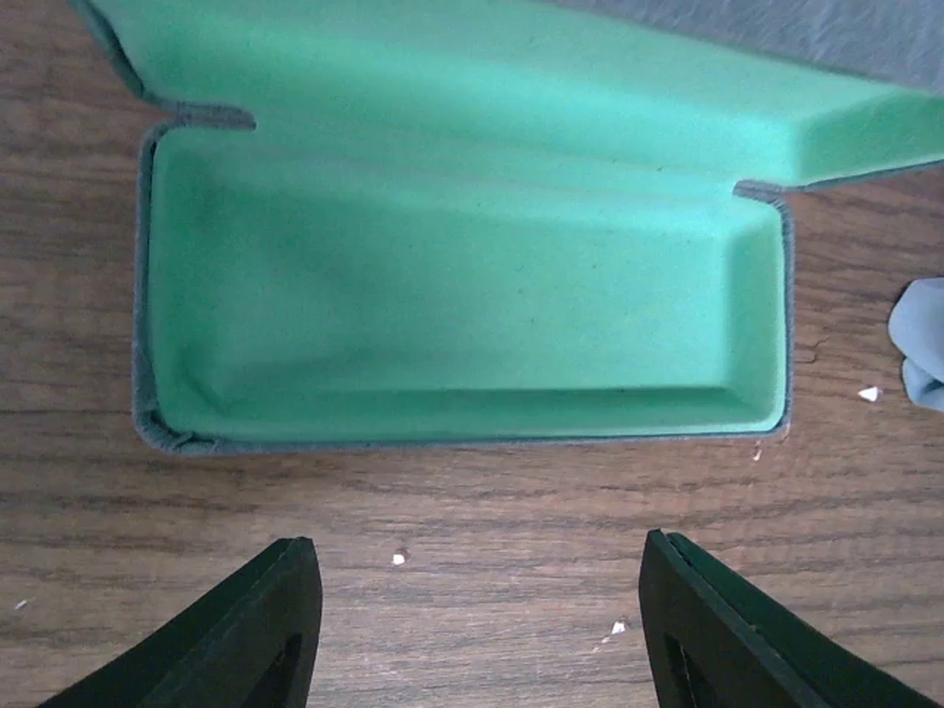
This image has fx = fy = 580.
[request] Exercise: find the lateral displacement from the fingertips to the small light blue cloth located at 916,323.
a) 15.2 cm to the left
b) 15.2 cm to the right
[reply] b
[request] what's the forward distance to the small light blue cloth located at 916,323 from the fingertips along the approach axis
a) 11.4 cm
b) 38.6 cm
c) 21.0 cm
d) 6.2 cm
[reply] a
